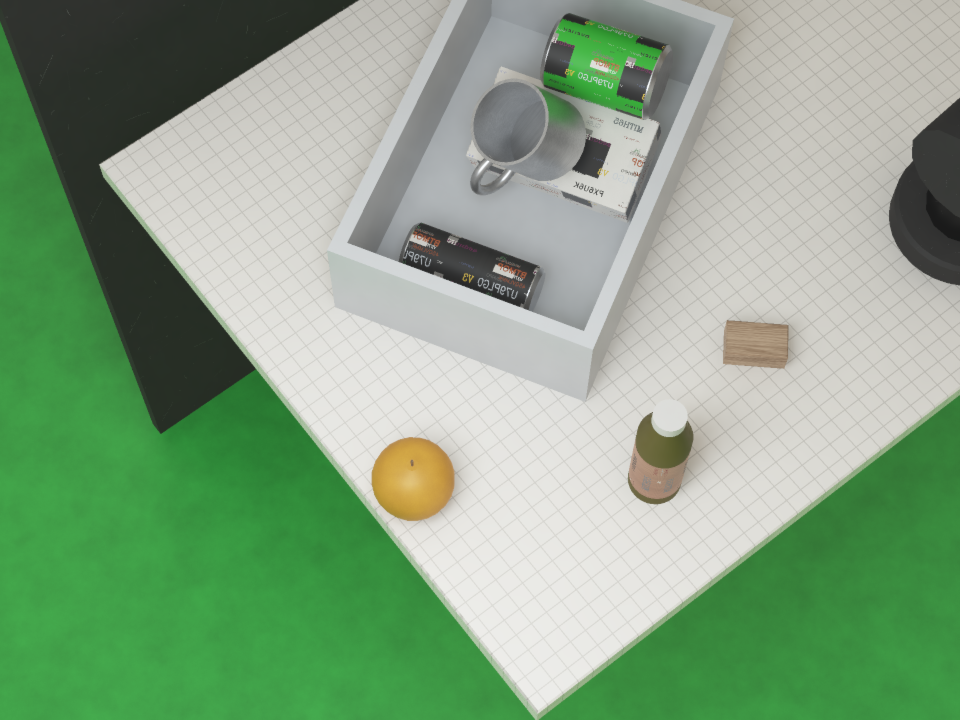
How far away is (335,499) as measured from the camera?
9.190 feet

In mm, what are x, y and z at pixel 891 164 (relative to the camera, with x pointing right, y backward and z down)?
(412, -1988, -196)

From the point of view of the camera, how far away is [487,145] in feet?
6.12

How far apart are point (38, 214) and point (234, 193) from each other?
43.27 inches

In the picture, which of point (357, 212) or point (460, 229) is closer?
point (357, 212)

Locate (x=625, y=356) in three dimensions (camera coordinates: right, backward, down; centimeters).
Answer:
(13.9, -190.0, -0.3)

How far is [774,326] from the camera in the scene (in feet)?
6.19

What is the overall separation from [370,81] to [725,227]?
39.1cm

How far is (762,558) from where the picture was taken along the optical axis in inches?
109.03

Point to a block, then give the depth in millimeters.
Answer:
(755, 344), 1878 millimeters

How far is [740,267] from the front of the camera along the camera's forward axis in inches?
76.38

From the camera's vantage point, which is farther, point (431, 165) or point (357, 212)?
point (431, 165)

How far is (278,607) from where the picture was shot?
273.6cm

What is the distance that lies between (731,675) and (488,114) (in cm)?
111.5

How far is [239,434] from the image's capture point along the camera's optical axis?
284.1 cm

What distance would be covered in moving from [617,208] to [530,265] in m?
0.10

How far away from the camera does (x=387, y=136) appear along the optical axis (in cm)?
185.9

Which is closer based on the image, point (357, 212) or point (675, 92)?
point (357, 212)
